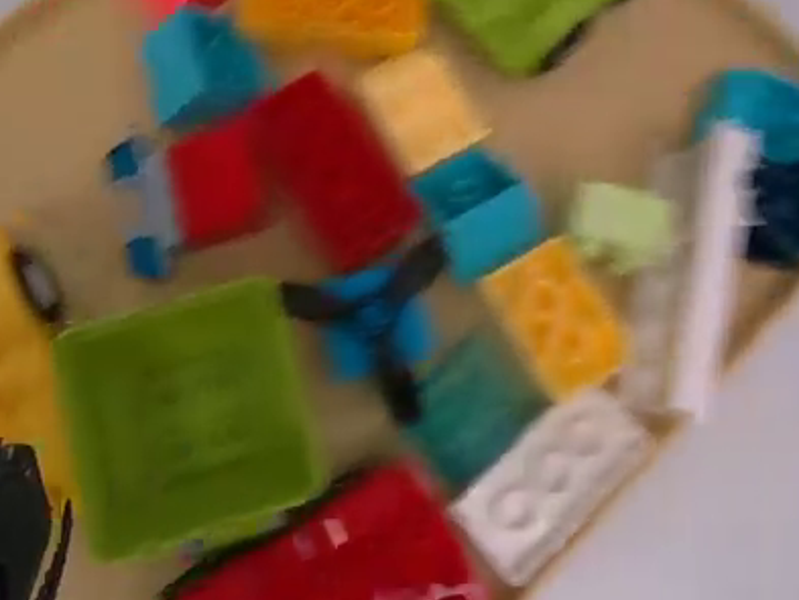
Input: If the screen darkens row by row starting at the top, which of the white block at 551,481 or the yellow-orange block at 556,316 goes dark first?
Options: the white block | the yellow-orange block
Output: the yellow-orange block
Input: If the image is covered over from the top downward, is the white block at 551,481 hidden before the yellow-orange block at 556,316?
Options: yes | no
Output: no
